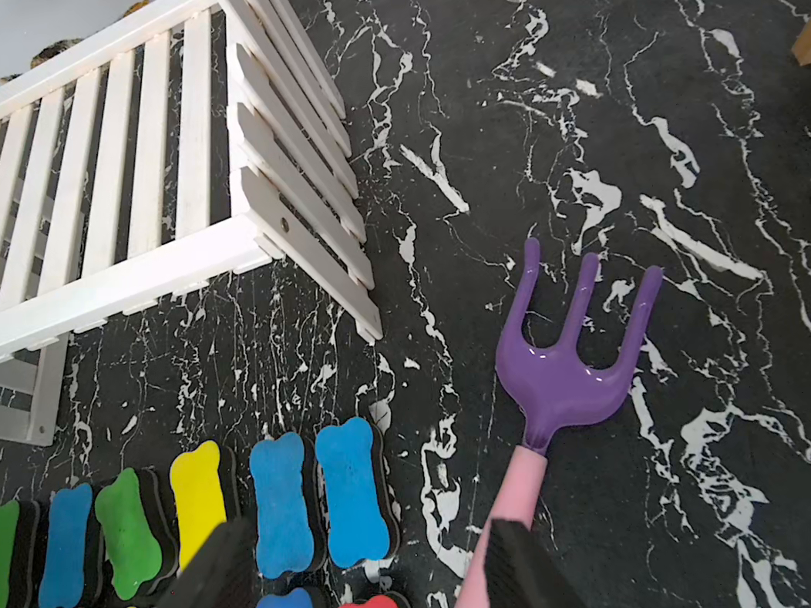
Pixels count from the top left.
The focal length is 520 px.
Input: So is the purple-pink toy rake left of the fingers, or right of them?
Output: right
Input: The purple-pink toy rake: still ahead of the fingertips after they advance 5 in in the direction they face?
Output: yes
